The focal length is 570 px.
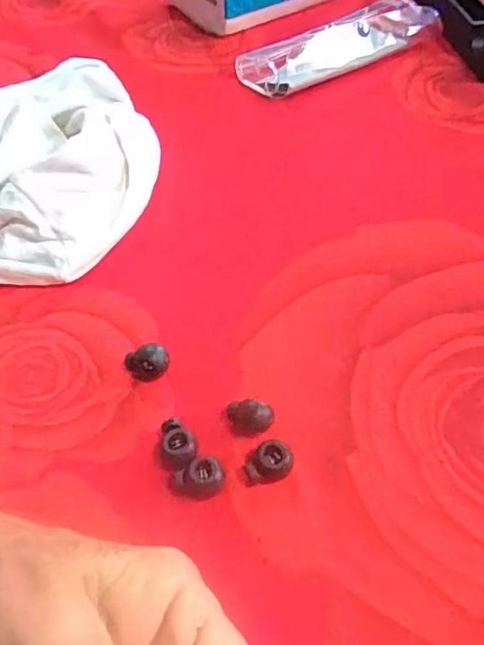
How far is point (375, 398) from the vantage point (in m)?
0.254

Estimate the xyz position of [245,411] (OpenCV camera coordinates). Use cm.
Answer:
(0.2, 3.7, 24.3)

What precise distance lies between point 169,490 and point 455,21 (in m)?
0.398

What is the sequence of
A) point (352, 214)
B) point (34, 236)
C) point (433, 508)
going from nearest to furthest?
point (433, 508) < point (34, 236) < point (352, 214)

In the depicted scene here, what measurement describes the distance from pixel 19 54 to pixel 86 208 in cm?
22.2

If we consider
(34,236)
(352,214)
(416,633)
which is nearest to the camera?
(416,633)

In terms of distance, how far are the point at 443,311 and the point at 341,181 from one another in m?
0.108

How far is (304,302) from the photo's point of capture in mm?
288

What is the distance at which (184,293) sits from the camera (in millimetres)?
298

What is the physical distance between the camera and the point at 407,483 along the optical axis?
0.760 ft

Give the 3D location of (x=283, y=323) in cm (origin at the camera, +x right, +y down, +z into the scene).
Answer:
(2.0, 0.0, 28.0)

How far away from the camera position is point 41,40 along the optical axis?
1.487ft

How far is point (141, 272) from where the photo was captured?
307 mm

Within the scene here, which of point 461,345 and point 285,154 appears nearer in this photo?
point 461,345

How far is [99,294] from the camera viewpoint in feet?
0.968

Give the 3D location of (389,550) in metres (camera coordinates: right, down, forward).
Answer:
(0.055, 0.084, 0.218)

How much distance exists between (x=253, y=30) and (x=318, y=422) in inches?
13.79

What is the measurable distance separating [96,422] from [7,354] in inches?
2.30

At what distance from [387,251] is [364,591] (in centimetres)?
16.8

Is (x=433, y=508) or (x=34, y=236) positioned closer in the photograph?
(x=433, y=508)

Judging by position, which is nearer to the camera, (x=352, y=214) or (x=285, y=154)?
(x=352, y=214)

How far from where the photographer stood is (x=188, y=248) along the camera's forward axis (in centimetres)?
31.8

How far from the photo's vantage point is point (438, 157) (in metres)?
0.348
